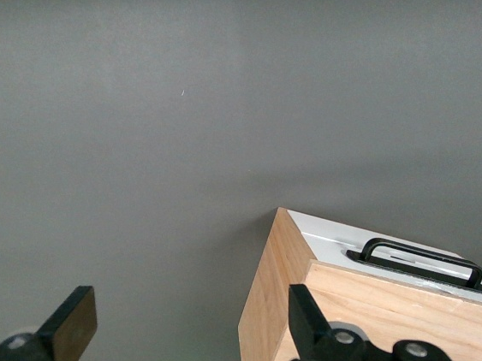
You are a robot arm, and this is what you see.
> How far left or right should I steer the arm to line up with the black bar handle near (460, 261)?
13.4 inches to the right
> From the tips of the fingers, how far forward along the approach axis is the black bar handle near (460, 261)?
10.7 inches
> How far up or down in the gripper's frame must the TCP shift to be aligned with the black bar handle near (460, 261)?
2.7 inches down
